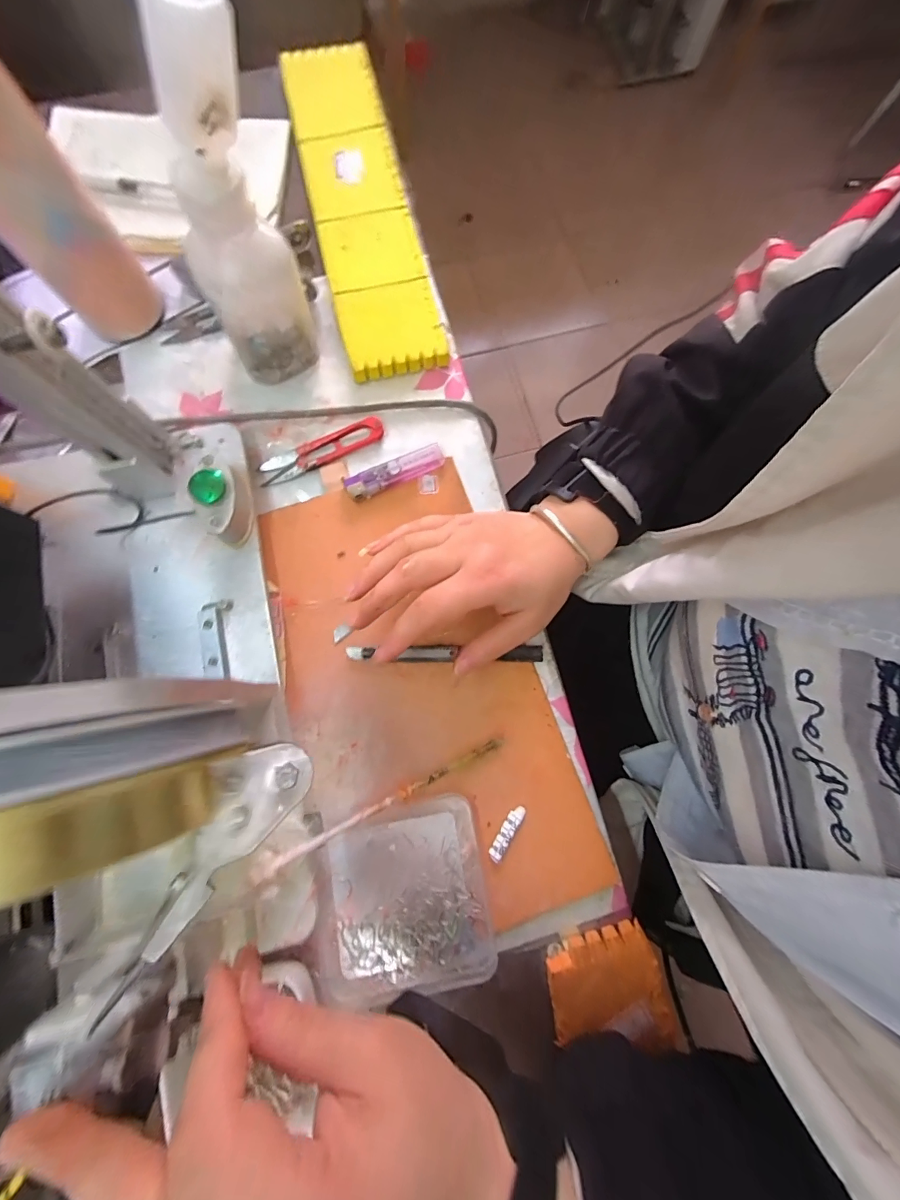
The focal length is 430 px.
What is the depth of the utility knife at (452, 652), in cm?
30.3
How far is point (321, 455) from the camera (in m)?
0.326
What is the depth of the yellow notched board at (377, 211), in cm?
36.7
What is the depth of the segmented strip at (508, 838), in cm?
27.9
